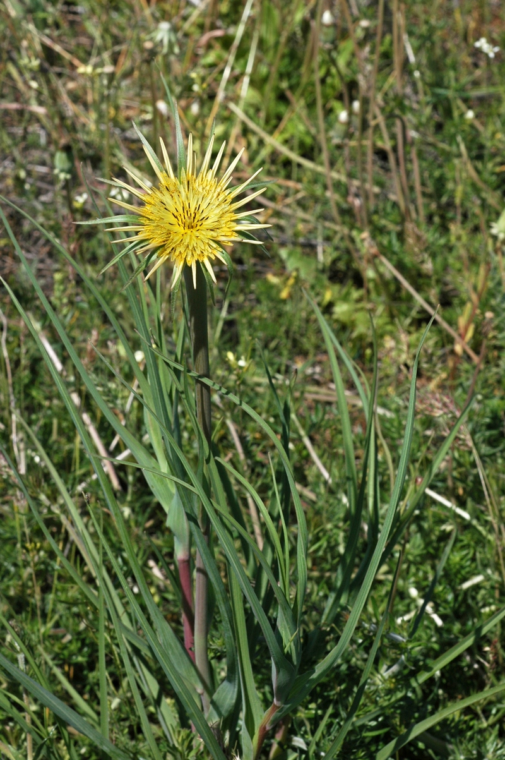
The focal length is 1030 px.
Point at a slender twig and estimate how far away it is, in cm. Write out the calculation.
Pixel: (83, 416)
Edges: (40, 330), (120, 490)
Size in pixels = sqrt((120 - 40)^2 + (490 - 330)^2) = 179 px
Actual size ≈ 8.8 cm
Depth = focal length * actual size / size in pixels = 1030 * 8.8 / 179 = 50.6 cm
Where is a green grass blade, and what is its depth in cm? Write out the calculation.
Pixel: (373, 565)
Edges: (279, 717), (430, 321)
Size in pixels = sqrt((430 - 279)^2 + (717 - 321)^2) = 424 px
Actual size ≈ 12.7 cm
Depth = focal length * actual size / size in pixels = 1030 * 12.7 / 424 = 30.9 cm
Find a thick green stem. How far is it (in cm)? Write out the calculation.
Pixel: (206, 428)
Edges: (197, 266), (206, 711)
Size in pixels = sqrt((206 - 197)^2 + (711 - 266)^2) = 445 px
Actual size ≈ 13.1 cm
Depth = focal length * actual size / size in pixels = 1030 * 13.1 / 445 = 30.3 cm
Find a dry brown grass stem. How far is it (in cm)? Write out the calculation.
Pixel: (428, 307)
Edges: (377, 251), (477, 362)
Size in pixels = sqrt((477 - 377)^2 + (362 - 251)^2) = 149 px
Actual size ≈ 8.0 cm
Depth = focal length * actual size / size in pixels = 1030 * 8.0 / 149 = 55.3 cm
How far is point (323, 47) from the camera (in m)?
0.61
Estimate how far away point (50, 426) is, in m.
0.54
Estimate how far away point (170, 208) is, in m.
0.30
